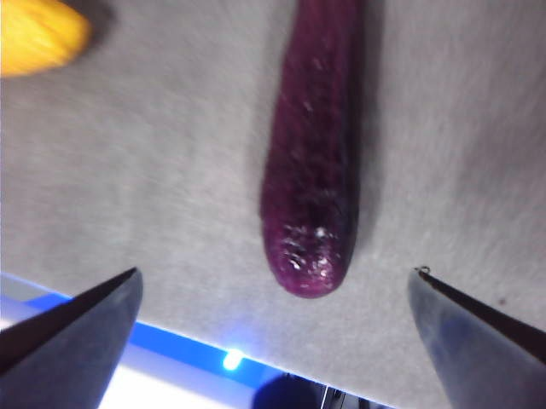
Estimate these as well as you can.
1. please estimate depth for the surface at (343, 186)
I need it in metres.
I'd estimate 0.162 metres.
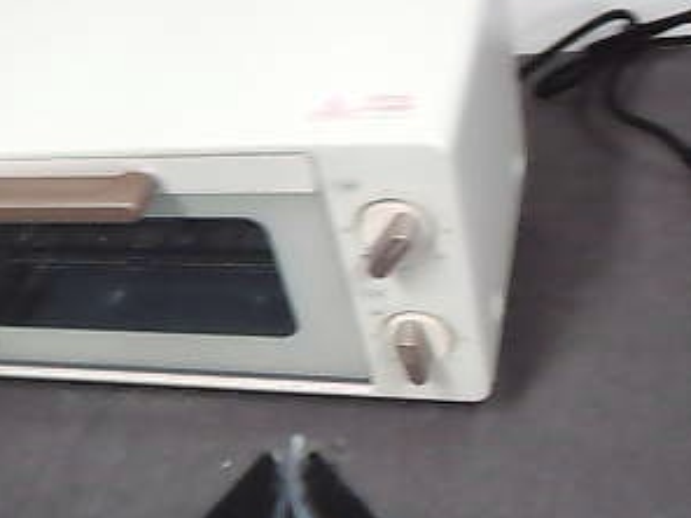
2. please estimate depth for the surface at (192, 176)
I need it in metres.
I'd estimate 0.493 metres.
